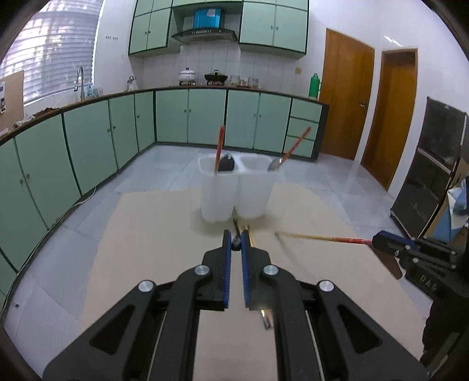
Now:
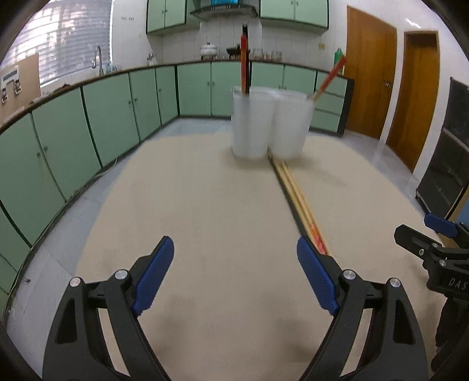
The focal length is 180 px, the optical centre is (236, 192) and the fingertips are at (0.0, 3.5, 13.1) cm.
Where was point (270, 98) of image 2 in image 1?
[235, 173]
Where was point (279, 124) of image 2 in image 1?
[243, 193]
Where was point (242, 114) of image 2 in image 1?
[211, 188]
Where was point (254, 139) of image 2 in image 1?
[221, 208]
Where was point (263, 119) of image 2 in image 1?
[229, 191]
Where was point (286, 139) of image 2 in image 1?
[250, 204]
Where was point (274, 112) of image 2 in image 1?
[239, 184]
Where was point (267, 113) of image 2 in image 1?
[233, 186]
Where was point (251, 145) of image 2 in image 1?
[218, 212]
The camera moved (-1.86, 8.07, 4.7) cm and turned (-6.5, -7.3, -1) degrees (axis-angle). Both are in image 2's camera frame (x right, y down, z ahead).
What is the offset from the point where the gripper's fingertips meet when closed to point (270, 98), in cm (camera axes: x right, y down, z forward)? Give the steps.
Same point in image 1: (235, 173)
Lens distortion: too large to triangulate
Depth by eye ≈ 25.0 cm
Right of the camera ≈ 5.3 cm
Down from the camera ≈ -14.5 cm
Offset = (right, down, depth) - fingertips = (5.3, -14.5, 25.0) - (0.0, 3.5, 13.1) = (5.3, -18.0, 11.9) cm
Would closing now pinch that exact spot? no
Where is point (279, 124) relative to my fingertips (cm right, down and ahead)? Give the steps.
Same point in image 1: (243, 193)
Lens distortion: too large to triangulate
Depth by eye ≈ 29.4 cm
Right of the camera ≈ 7.5 cm
Down from the camera ≈ -11.8 cm
Offset = (right, down, depth) - fingertips = (7.5, -11.8, 29.4) - (0.0, 3.5, 13.1) = (7.5, -15.3, 16.3) cm
Would closing now pinch that exact spot? no
